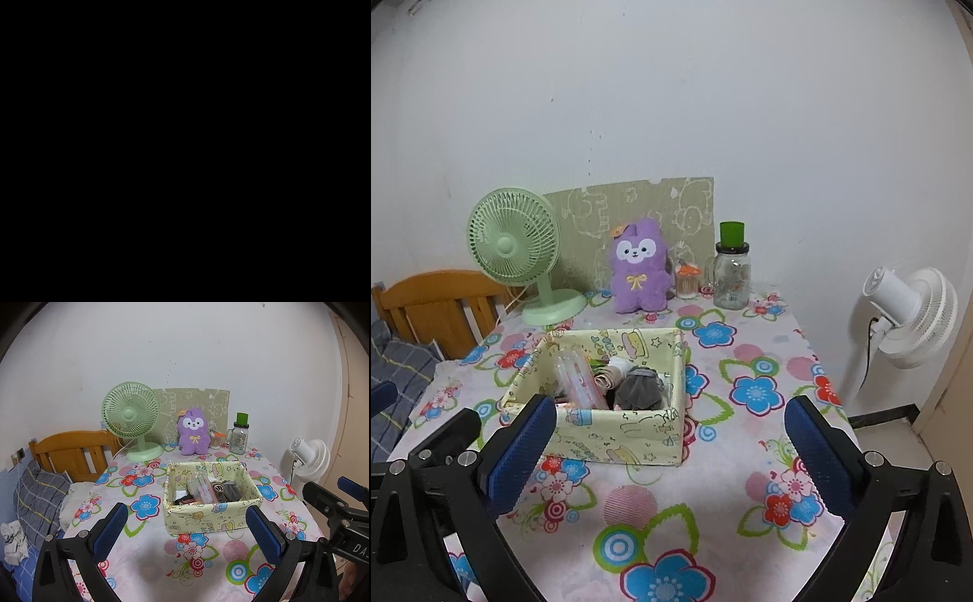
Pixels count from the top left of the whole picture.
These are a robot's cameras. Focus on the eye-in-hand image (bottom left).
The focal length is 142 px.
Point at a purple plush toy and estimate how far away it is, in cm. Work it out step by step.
Position in the image: (193, 433)
Edges: (179, 433), (208, 429)
Size in the image = sqrt((208 - 179)^2 + (433 - 429)^2) = 29 px
Actual size ≈ 12.8 cm
Depth = focal length * actual size / size in the image = 142 * 12.8 / 29 = 62.7 cm
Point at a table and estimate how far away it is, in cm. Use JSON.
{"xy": [147, 560], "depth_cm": 22.7}
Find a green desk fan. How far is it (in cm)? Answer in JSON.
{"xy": [131, 420], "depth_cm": 43.9}
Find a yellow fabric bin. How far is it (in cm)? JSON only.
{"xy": [208, 516], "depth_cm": 24.5}
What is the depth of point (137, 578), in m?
0.19
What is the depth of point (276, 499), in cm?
36.0
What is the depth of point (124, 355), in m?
0.49
